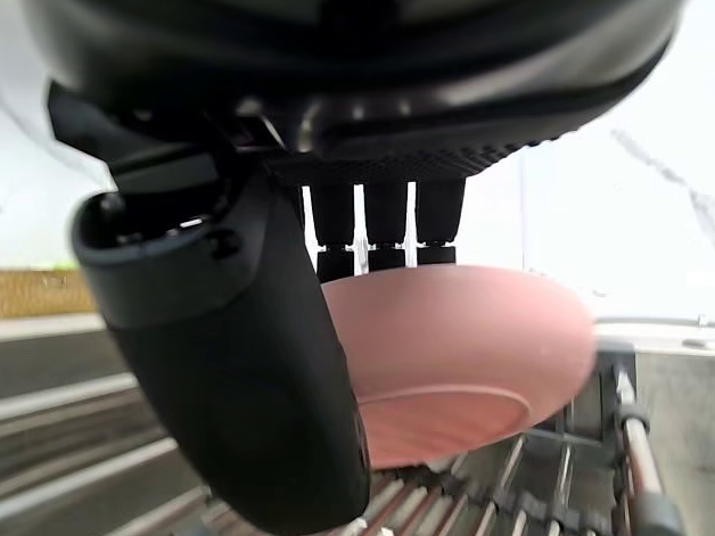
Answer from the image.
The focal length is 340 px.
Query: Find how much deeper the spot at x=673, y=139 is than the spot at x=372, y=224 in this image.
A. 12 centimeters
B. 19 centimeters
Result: B.
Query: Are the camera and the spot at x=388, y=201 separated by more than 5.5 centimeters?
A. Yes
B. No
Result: A.
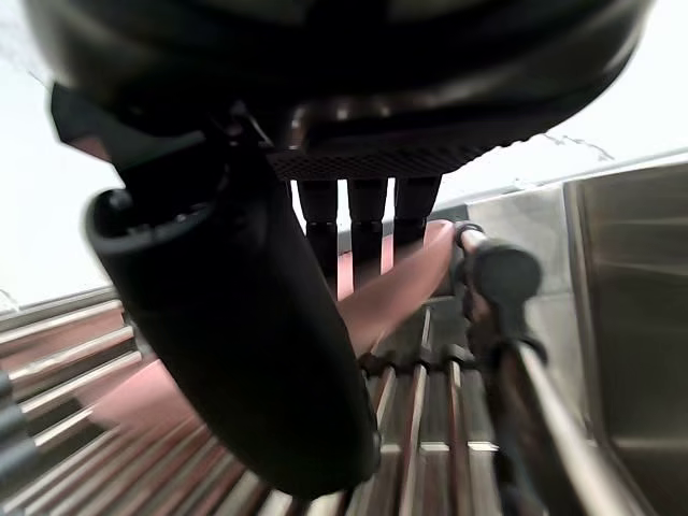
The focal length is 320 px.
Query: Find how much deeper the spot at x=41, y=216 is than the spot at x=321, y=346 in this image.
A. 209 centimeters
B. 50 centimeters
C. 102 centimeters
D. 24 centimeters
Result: B.
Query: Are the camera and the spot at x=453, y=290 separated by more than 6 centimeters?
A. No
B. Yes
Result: B.
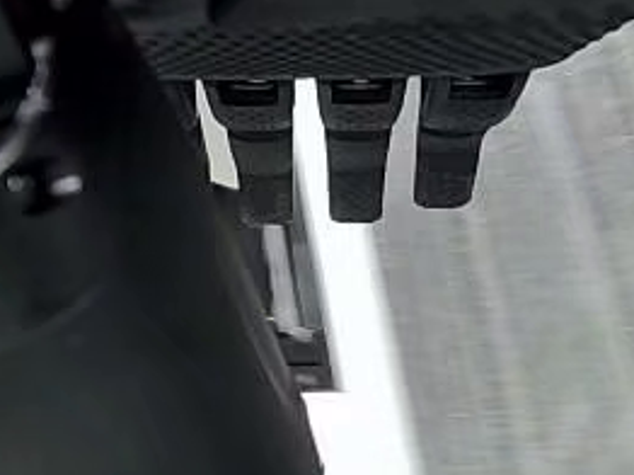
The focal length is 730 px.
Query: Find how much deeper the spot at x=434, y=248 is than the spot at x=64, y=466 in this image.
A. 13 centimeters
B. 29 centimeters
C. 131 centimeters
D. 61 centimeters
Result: D.
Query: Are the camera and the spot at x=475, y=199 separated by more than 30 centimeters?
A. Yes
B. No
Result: A.
